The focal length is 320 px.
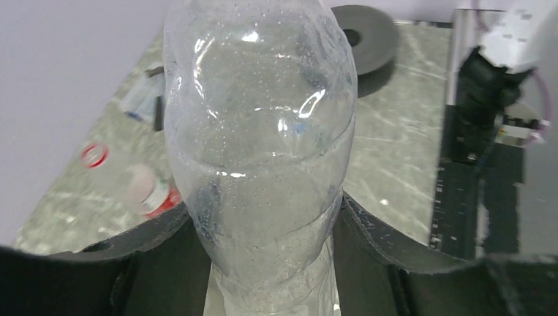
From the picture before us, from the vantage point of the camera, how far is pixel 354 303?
3.82 inches

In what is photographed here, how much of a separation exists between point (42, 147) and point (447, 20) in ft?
2.953

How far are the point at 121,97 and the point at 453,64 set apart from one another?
2.365 ft

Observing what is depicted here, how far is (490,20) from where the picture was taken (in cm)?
64.5

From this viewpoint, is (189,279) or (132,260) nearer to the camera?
(132,260)

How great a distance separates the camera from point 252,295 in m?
0.097

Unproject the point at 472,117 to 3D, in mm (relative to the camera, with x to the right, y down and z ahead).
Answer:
(320, -67, 507)

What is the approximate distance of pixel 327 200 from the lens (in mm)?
91

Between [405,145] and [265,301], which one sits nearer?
[265,301]

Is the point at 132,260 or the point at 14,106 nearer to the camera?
the point at 132,260

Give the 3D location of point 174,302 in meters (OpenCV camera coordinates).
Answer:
(-0.029, 0.040, 0.088)

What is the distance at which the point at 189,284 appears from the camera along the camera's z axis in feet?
0.331

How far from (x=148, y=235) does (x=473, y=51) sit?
0.500 m

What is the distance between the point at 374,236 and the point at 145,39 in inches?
33.81

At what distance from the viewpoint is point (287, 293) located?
0.100 metres

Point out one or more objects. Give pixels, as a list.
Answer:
- clear bottle (262, 160)

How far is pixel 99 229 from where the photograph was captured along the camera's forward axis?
0.575 metres

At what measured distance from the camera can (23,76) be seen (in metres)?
0.564
